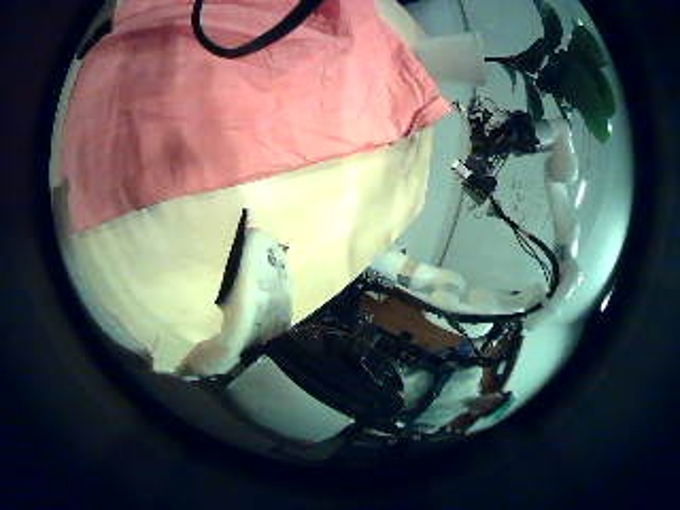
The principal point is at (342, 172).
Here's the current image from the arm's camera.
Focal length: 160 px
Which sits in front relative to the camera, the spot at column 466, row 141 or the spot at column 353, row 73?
the spot at column 353, row 73
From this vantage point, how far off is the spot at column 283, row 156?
170 mm
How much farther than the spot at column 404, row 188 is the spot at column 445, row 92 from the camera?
362 mm
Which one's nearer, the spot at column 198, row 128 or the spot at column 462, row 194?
the spot at column 198, row 128
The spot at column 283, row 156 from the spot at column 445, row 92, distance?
1106 mm
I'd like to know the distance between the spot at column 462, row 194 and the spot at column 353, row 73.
1139 mm
